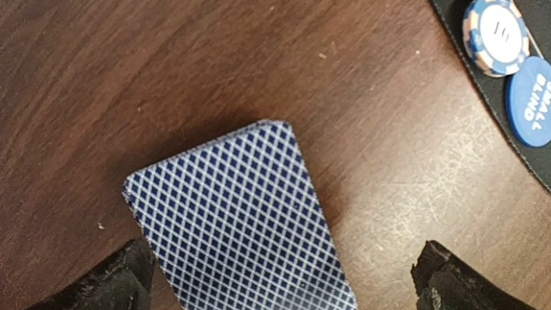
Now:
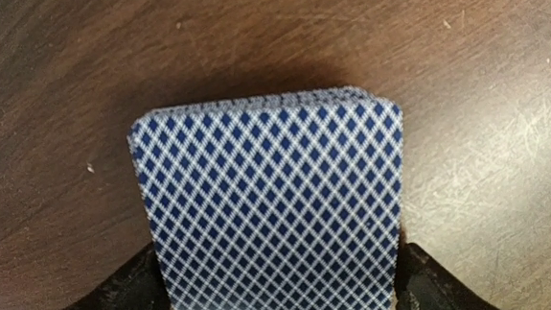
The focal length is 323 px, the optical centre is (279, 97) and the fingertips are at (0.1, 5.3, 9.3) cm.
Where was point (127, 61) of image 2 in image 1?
[110, 142]
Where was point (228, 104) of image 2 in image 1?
[183, 153]
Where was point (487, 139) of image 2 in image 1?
[381, 127]
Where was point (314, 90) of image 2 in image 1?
[240, 128]
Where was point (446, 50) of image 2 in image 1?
[326, 74]
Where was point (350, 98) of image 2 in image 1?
[255, 127]
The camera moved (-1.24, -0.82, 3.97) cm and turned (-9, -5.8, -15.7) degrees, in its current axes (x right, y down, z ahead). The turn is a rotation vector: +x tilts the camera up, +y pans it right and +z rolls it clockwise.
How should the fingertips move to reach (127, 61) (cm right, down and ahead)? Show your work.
Match in image 1: (110, 142)
Lens distortion: too large to triangulate
Depth by eye ≈ 8.9 cm
Right of the camera ≈ -4.5 cm
Down from the camera ≈ -1.1 cm
From the fingertips = (right, down, depth) − fingertips = (-4.5, -1.1, 8.9) − (0.1, 5.3, 9.3) = (-4.6, -6.4, -0.4) cm
Between the fingers? no
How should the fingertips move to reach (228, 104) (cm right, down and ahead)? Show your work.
Match in image 1: (183, 153)
Lens distortion: small
With the camera's turn undone = (183, 153) rotated by (9, 5.8, 15.7) degrees = (214, 79)
Shift in y = 79 − 104 = -25 px
Pixels from centre = 79 − 97 = -18 px
Depth = (focal length × move down − pixels from centre × move ahead) / shift = (323 × (-0.82) − (-18) × 3.97) / (-25) = (-264.86 − (-71.46)) / (-25) = -193.4 / (-25) = 7.7 cm
Right of the camera = (x − centre x) × depth / focal length = (228 − 279) × 7.7 / 323 = -1.2 cm
Down from the camera = (y − centre y) × depth / focal length = (104 − 97) × 7.7 / 323 = 0.2 cm
From the fingertips = (right, down, depth) − fingertips = (-1.2, 0.2, 7.7) − (0.1, 5.3, 9.3) = (-1.3, -5.1, -1.6) cm
Between the fingers? no
